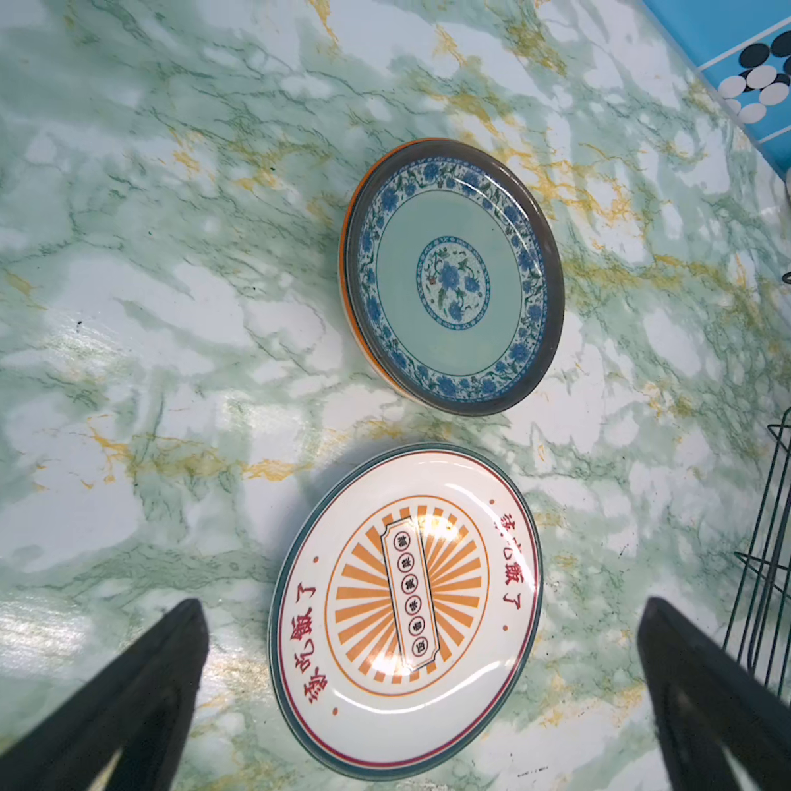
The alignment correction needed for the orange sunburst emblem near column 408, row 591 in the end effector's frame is 0.1 inches to the left and 6.0 inches down.
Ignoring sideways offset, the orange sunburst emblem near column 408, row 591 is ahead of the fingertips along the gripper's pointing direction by 5.0 inches.
